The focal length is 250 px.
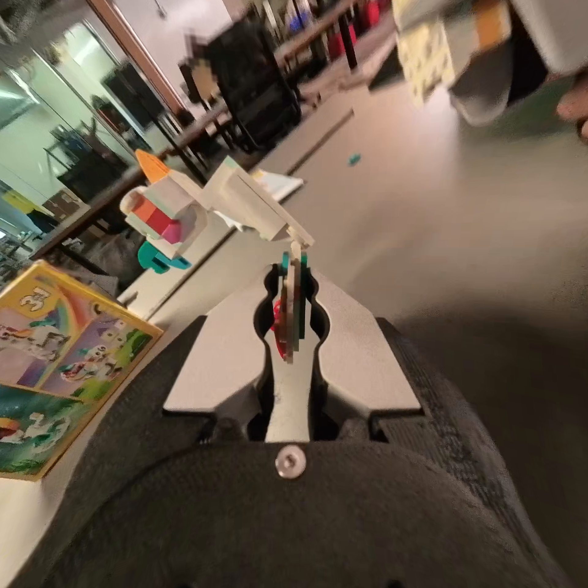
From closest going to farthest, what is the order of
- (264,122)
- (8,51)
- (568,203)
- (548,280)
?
(548,280)
(568,203)
(264,122)
(8,51)

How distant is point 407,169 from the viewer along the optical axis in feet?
0.935

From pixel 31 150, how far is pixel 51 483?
654.3 centimetres

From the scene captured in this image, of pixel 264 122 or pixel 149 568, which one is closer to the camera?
pixel 149 568

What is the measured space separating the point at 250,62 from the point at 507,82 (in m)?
2.077

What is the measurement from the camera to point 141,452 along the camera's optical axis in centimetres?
5.5

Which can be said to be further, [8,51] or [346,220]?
[8,51]

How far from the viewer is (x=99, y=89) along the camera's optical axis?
4.474 metres

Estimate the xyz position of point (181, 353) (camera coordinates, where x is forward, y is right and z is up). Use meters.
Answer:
(0.079, -0.036, -0.019)

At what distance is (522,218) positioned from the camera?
0.594ft

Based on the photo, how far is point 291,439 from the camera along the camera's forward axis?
0.167 m

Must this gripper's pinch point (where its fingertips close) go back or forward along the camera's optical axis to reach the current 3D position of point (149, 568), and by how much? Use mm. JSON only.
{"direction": "back", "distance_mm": 114}

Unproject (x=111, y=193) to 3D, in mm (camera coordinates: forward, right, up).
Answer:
(1739, -1288, 711)

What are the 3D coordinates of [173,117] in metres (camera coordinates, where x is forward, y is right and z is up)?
(4.093, -1.994, 2.924)

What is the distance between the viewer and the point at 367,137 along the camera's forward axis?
387mm

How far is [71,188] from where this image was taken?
236.6 cm

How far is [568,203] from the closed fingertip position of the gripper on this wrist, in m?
0.197

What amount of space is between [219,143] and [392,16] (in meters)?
3.653

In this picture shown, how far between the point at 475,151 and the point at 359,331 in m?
0.276

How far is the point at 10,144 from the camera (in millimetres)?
4173

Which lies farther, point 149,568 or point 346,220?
point 346,220

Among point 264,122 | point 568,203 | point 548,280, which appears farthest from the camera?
point 264,122

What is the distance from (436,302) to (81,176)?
3281 millimetres

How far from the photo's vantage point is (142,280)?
0.481m

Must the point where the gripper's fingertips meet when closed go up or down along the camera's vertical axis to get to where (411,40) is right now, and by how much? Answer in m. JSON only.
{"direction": "up", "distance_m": 0.103}

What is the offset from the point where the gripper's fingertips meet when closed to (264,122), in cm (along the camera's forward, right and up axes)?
(168.3, -22.0, 125.7)

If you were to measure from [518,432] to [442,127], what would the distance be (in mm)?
336
